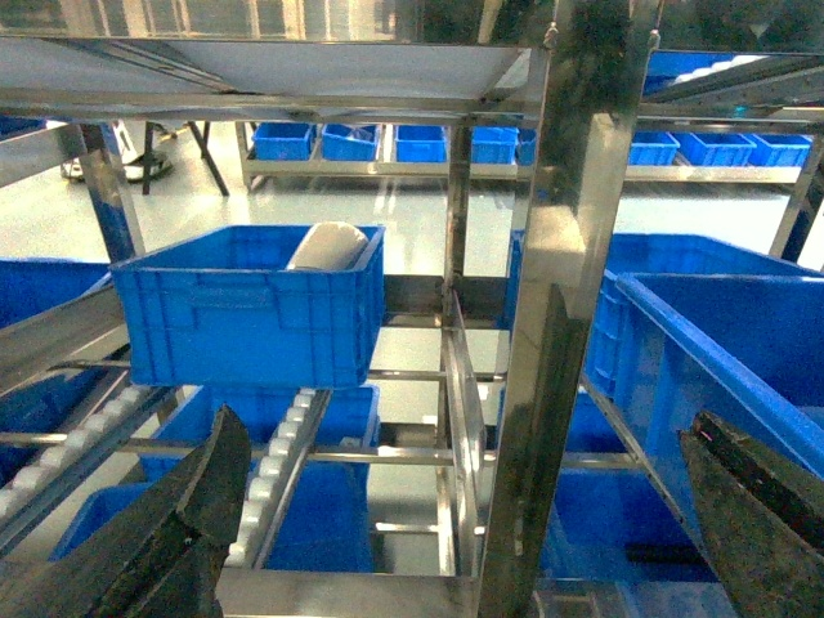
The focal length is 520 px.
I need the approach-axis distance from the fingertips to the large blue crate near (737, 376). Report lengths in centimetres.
22.2 centimetres

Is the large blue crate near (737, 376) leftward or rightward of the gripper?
Right

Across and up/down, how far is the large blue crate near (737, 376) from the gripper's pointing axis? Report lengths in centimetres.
Right 21.6 centimetres; down 15.2 centimetres

